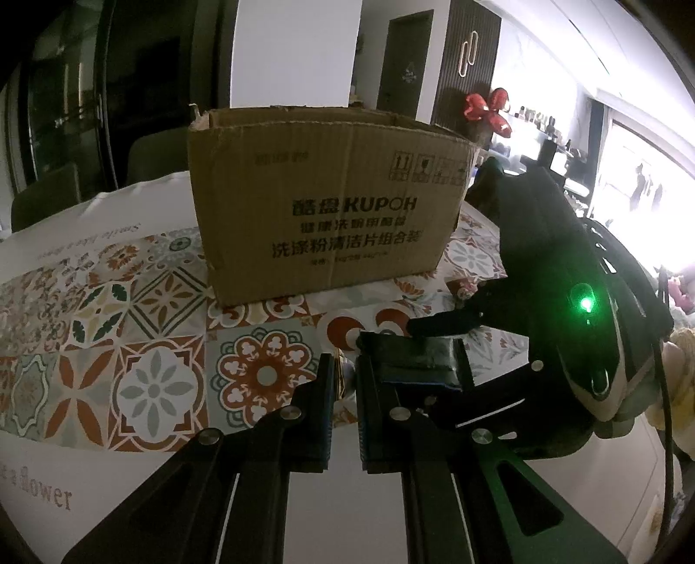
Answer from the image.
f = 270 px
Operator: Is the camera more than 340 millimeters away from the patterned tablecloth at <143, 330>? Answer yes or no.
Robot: no
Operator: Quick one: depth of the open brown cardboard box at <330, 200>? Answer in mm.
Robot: about 181 millimeters
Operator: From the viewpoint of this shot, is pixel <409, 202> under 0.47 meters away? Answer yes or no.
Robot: yes
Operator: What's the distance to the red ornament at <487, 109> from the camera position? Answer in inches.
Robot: about 73.0 inches
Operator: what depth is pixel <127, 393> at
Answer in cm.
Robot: about 14.3 centimeters
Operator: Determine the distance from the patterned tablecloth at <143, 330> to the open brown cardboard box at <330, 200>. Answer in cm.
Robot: about 19.6 centimeters
